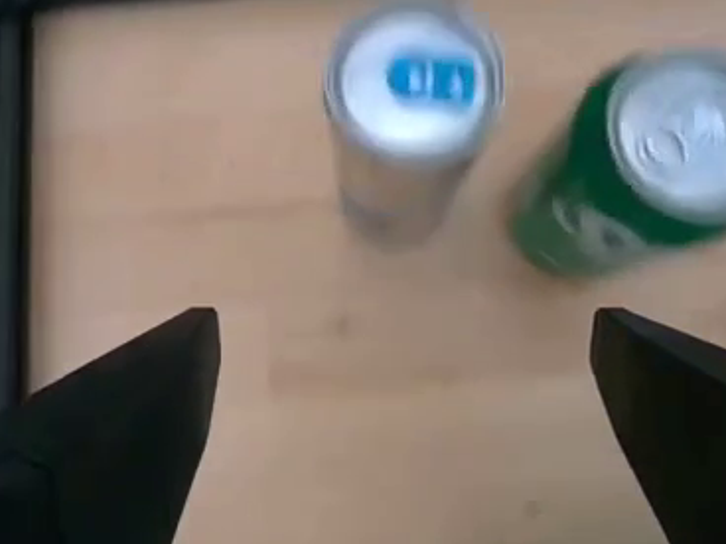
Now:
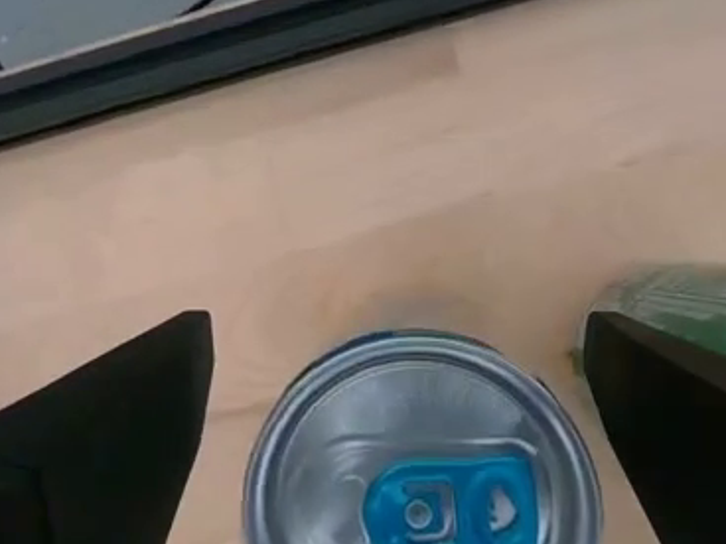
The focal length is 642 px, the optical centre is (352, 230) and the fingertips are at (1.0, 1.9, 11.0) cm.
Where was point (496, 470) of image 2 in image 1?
[456, 61]
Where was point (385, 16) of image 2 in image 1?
out of view
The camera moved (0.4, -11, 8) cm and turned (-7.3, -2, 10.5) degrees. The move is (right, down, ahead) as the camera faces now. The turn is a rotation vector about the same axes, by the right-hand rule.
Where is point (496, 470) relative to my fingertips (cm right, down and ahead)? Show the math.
Same point in image 1: (456, 61)
Lens distortion: small
Without the rotation = (456, 61) rotated by (7.3, 2, -10.5) degrees = (442, -50)
Parallax in y = -50 − 470 = -520 px
Pixels from centre = -50 − 230 = -280 px
Depth = (focal length × move down − pixels from centre × move ahead) ÷ parallax = (642 × (-11) − (-280) × 8) ÷ (-520) = (-7062 − (-2240)) ÷ (-520) = -4822 ÷ (-520) = 9.3 cm
Right of the camera = (x − centre x) × depth ÷ focal length = (496 − 352) × 9.3 ÷ 642 = 2.1 cm
Down from the camera = (y − centre y) × depth ÷ focal length = (470 − 230) × 9.3 ÷ 642 = 3.5 cm
Offset = (right, down, depth) − fingertips = (2.1, 3.5, 9.3) − (1.0, 1.9, 11.0) = (1.1, 1.6, -1.7) cm
Between the fingers? yes
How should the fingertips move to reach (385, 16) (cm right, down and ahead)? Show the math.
Same point in image 1: out of view, so can't triangulate
Depth ≈ 22.2 cm
Right of the camera = (x − centre x) × depth ÷ focal length = (385 − 352) × 22.2 ÷ 642 = 1.1 cm
Down from the camera = (y − centre y) × depth ÷ focal length = (16 − 230) × 22.2 ÷ 642 = -7.4 cm
Offset = (right, down, depth) − fingertips = (1.1, -7.4, 22.2) − (1.0, 1.9, 11.0) = (0.1, -9.3, 11.2) cm
Between the fingers? no
